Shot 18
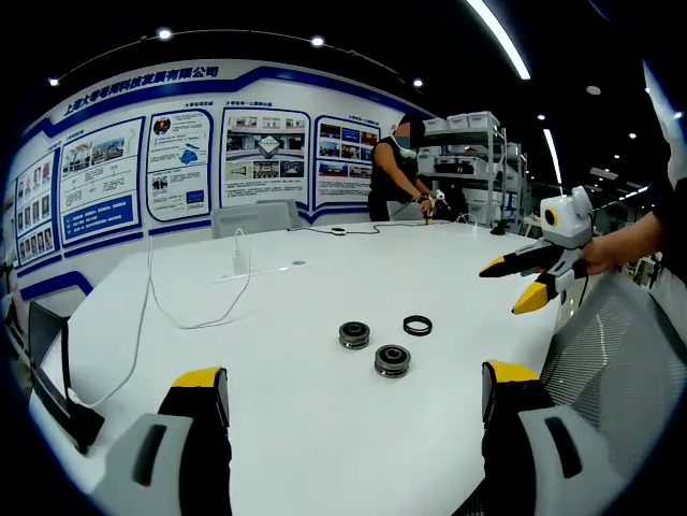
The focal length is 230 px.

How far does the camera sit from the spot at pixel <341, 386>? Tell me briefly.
I'd estimate 22.1 cm.

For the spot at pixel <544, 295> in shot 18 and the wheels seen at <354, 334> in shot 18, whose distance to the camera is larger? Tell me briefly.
The wheels seen at <354, 334> in shot 18, it's more distant.

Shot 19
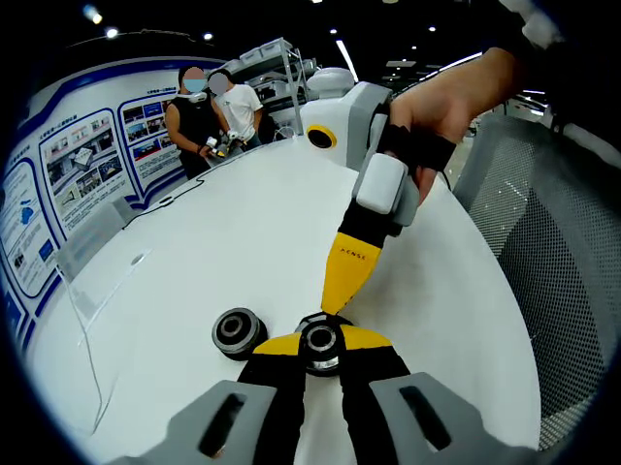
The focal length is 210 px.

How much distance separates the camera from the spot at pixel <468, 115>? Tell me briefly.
Roughly 11.5 cm from the viewpoint.

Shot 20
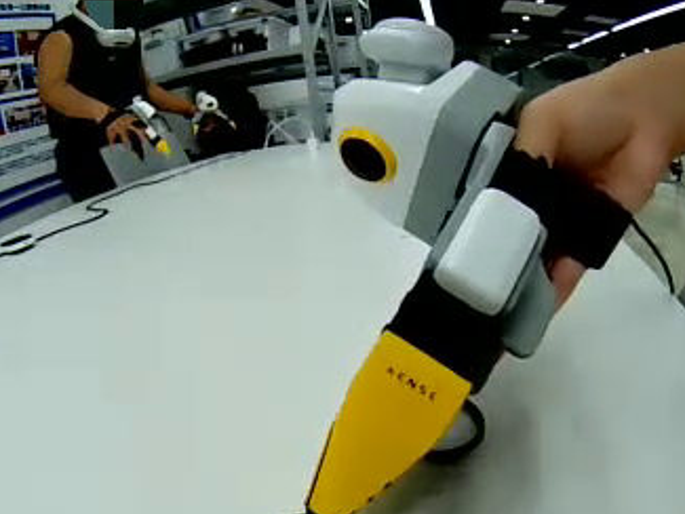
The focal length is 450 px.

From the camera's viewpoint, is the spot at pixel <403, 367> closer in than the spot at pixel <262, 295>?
yes

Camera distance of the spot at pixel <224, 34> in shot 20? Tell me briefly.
That's 228.2 cm.

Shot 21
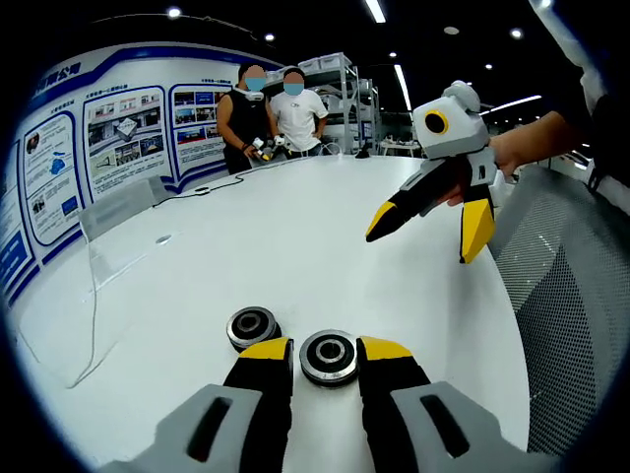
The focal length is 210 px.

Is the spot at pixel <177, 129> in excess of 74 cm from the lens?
yes

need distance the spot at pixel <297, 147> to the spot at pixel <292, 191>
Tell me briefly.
About 127.6 cm.

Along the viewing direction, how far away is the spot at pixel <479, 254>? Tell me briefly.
23.3 cm, roughly.

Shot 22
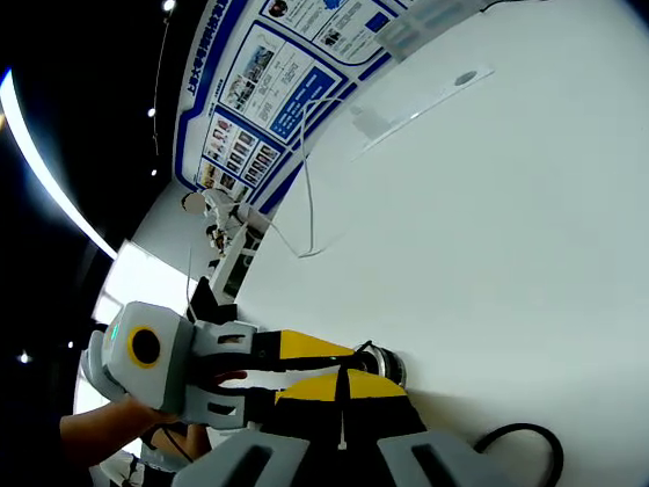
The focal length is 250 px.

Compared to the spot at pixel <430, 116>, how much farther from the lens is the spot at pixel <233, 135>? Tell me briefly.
Just about 246.3 cm.

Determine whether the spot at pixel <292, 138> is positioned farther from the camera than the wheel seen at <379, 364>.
yes

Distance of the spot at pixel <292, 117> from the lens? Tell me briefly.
The camera is 234.7 cm from the spot at pixel <292, 117>.

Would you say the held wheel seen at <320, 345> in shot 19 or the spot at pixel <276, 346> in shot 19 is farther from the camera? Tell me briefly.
I think the held wheel seen at <320, 345> in shot 19.

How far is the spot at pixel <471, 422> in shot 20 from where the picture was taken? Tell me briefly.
Roughly 18.8 cm from the viewpoint.

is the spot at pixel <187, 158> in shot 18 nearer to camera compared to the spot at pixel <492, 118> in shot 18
yes

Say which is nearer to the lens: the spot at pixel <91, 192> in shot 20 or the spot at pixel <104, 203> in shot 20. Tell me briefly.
The spot at pixel <104, 203> in shot 20 is closest.

